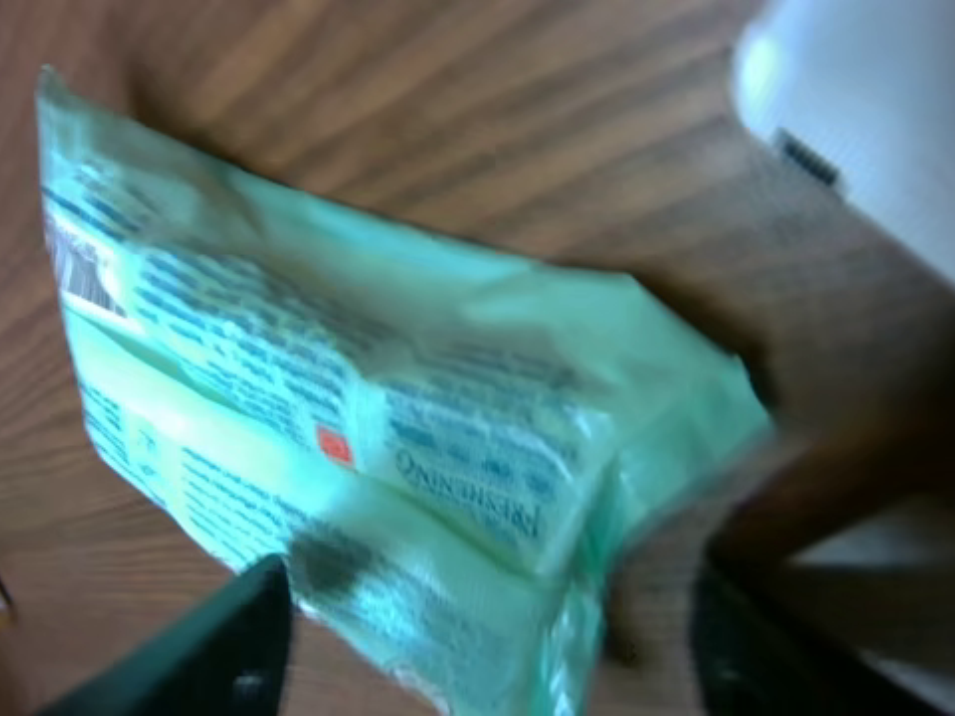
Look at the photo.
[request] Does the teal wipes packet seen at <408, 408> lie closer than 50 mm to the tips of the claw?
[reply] yes
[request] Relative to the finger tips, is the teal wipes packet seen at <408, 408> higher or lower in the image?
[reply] higher
